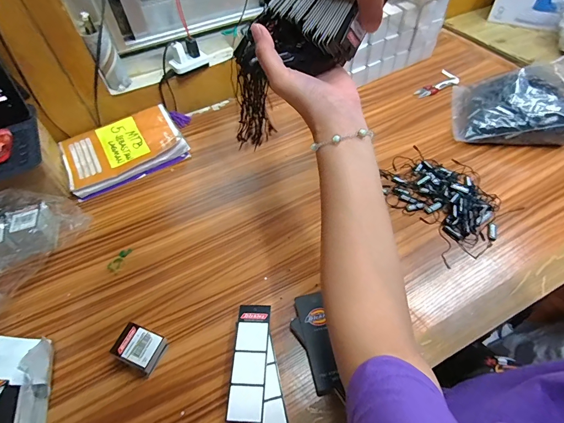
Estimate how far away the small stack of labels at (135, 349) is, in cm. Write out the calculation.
Opposite edges: (119, 335), (160, 359)
True size: about 5.4 cm
Size in pixels = sqrt((160 - 119)^2 + (359 - 335)^2) = 48 px
Focal length: about 330 px
Distance = focal length * true size / size in pixels = 330 * 5.4 / 48 = 37.1 cm
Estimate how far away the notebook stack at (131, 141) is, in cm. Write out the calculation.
Opposite edges: (67, 176), (180, 131)
True size: about 22.7 cm
Size in pixels = sqrt((180 - 67)^2 + (176 - 131)^2) = 122 px
Distance = focal length * true size / size in pixels = 330 * 22.7 / 122 = 61.4 cm
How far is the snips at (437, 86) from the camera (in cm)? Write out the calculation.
Opposite edges: (414, 95), (457, 76)
True size: about 10.0 cm
Size in pixels = sqrt((457 - 414)^2 + (95 - 76)^2) = 47 px
Distance = focal length * true size / size in pixels = 330 * 10.0 / 47 = 70.2 cm
